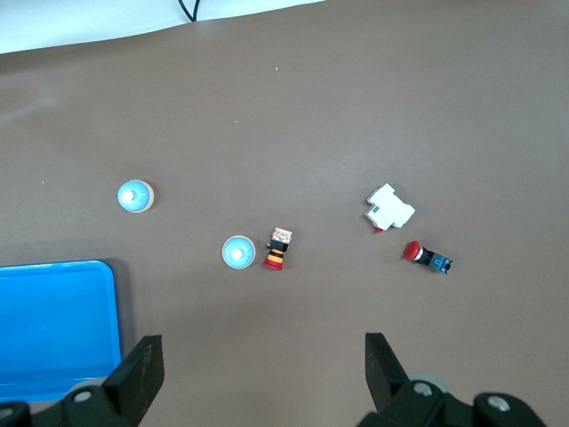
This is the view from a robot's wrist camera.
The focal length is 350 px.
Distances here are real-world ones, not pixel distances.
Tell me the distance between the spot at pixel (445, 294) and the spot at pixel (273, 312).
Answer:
33.6 centimetres.
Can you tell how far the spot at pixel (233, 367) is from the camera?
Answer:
67.6 centimetres.
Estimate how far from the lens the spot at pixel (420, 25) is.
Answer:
65.5 centimetres.
